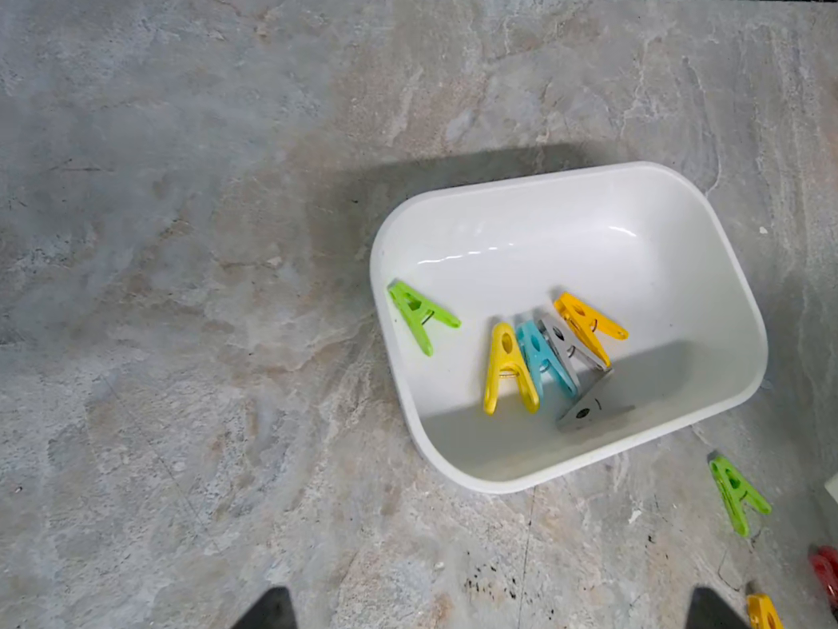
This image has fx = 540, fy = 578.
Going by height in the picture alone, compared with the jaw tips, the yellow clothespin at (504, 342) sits higher.
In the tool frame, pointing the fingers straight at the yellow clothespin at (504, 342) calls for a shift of 1 centimetre right and 10 centimetres down.
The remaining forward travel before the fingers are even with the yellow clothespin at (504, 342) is 25 centimetres.
